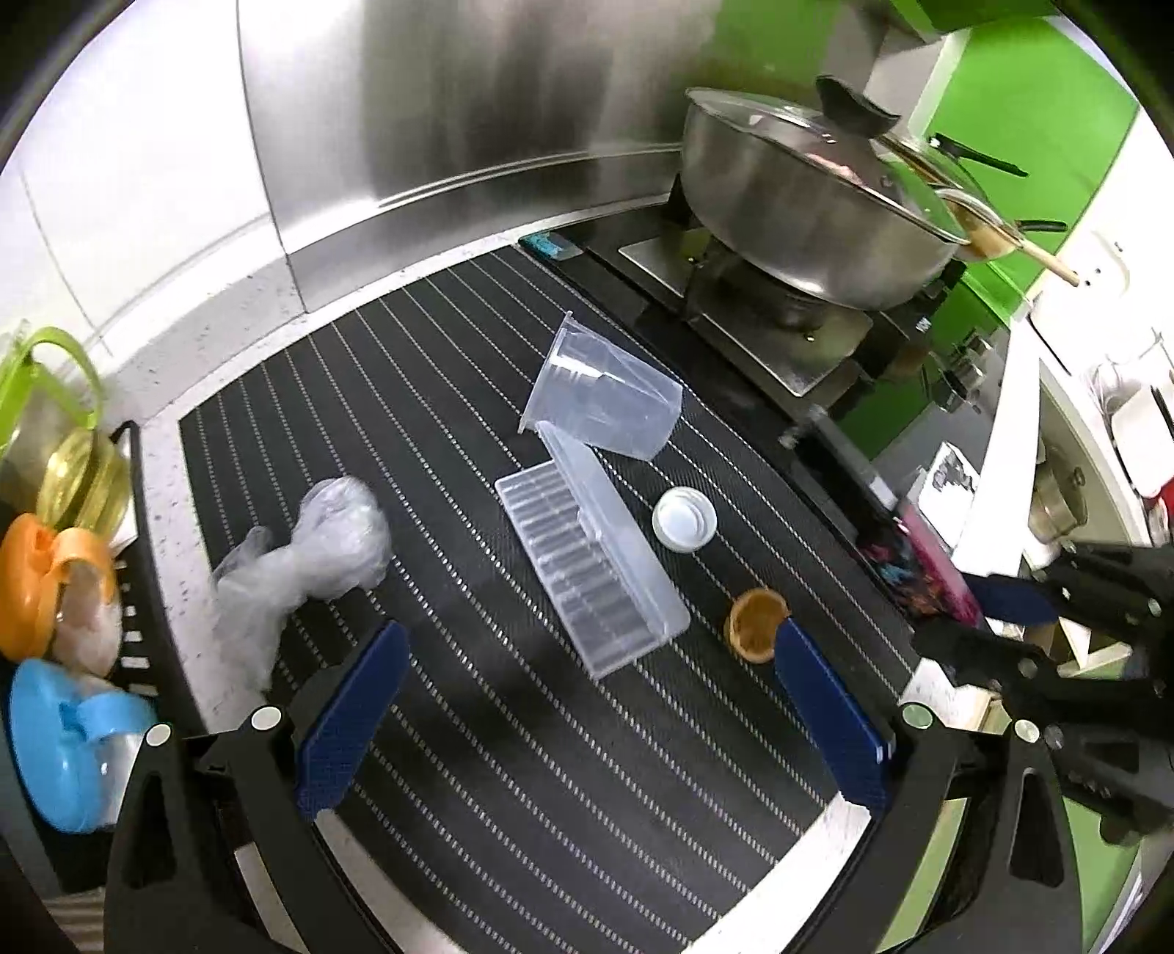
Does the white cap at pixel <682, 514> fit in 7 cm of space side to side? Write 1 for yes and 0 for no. 1
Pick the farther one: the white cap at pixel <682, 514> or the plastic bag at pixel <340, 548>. The white cap
